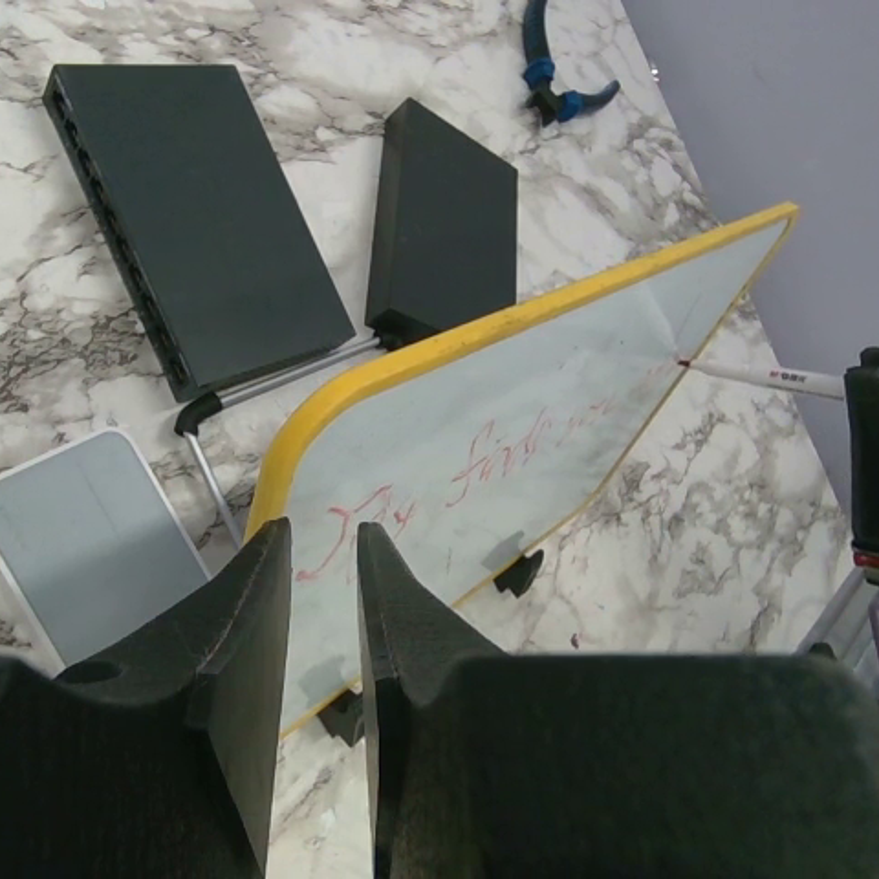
how much further forward from fingertips to the whiteboard @ (466, 440)
=> 0.056 metres.
my fingertips and the white marker @ (786, 379): how far apart?
=> 0.259 metres.
Could you work out how far sideways the hand has to go to line up with the whiteboard @ (466, 440)?
=> 0.039 metres right.
